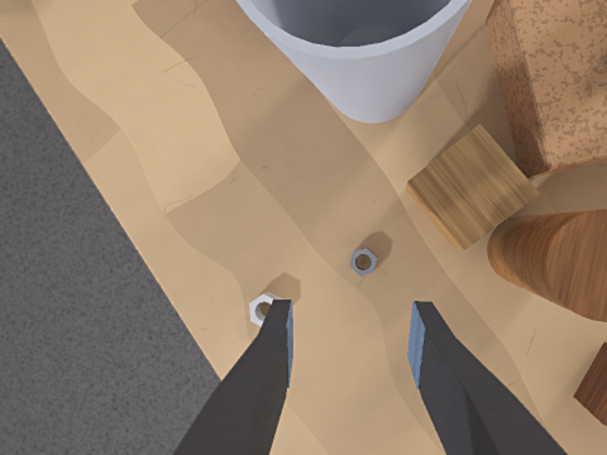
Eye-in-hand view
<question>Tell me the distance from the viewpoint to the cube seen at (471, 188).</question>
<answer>The cube seen at (471, 188) sits about 159 mm away.</answer>
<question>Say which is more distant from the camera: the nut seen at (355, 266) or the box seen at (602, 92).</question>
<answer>The nut lies farther out.</answer>
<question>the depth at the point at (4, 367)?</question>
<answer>Maybe 1347 mm.</answer>
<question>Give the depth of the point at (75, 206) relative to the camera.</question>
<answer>Its depth is about 1290 mm.</answer>
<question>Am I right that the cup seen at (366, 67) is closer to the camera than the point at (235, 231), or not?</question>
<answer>Yes</answer>
